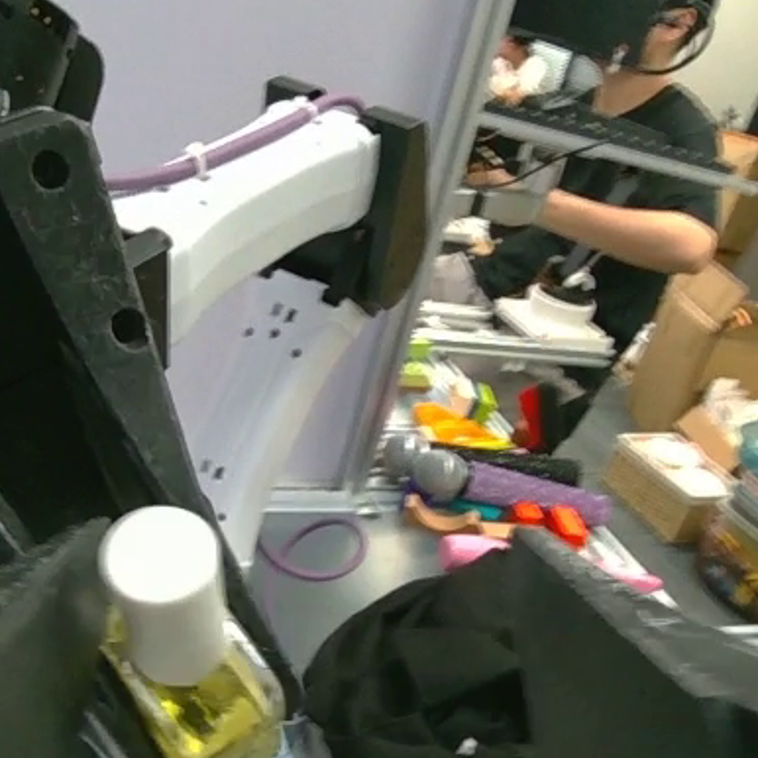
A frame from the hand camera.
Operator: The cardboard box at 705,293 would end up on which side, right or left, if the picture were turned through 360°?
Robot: right
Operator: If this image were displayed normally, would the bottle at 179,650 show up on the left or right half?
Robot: left
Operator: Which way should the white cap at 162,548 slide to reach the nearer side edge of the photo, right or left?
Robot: left
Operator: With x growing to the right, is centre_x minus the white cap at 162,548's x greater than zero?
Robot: yes
